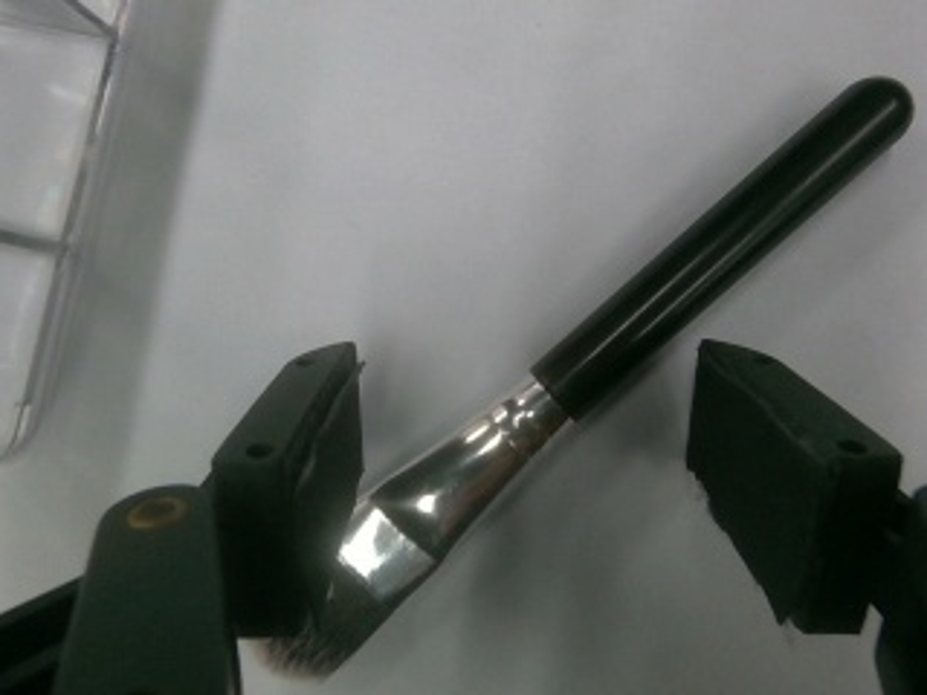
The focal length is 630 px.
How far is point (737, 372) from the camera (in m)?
0.082
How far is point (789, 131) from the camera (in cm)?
11.1
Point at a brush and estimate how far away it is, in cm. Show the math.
Location: (418, 514)
Edges: (267, 661), (881, 79)
Span in the image = sqrt((881 - 267)^2 + (661 - 79)^2) = 846 px
Physical span ≈ 13.5 cm
Depth = focal length * physical span / span in the image = 630 * 13.5 / 846 = 10.1 cm
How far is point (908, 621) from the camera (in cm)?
6.1
